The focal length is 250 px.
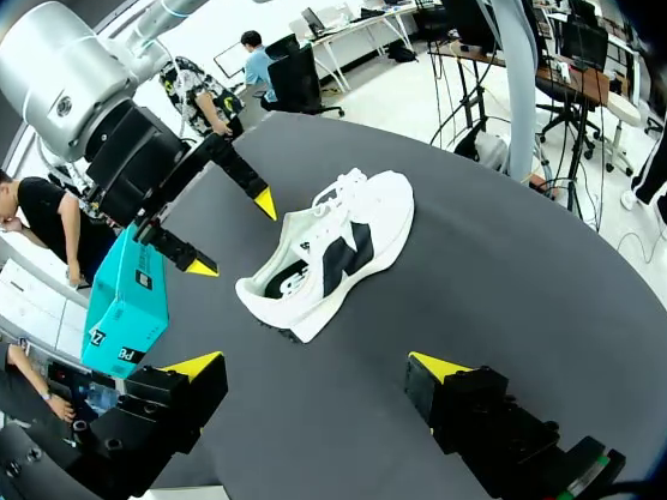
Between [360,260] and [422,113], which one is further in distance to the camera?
[422,113]

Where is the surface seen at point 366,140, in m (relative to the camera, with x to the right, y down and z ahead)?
(0.078, -0.249, 0.539)

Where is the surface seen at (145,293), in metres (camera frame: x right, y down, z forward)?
(-0.461, 0.102, 0.493)

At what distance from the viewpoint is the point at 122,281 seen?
43.5 centimetres

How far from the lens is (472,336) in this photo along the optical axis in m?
0.249

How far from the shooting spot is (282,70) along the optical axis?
1670 mm

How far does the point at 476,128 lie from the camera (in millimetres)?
806

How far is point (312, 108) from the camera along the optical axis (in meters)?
2.131

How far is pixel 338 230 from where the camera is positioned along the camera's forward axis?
0.304 meters

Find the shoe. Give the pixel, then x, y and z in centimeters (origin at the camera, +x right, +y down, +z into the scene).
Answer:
(331, 250), at (-0.2, 0.0, 29.8)

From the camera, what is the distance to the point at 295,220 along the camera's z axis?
321 millimetres

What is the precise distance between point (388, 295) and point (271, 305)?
14.9cm

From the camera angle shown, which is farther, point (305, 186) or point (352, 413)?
point (305, 186)

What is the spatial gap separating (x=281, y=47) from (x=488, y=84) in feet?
6.446

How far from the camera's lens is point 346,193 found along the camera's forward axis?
1.058 feet

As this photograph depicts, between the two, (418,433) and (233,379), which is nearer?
(418,433)

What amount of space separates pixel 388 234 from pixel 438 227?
82 millimetres

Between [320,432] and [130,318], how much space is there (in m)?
0.481
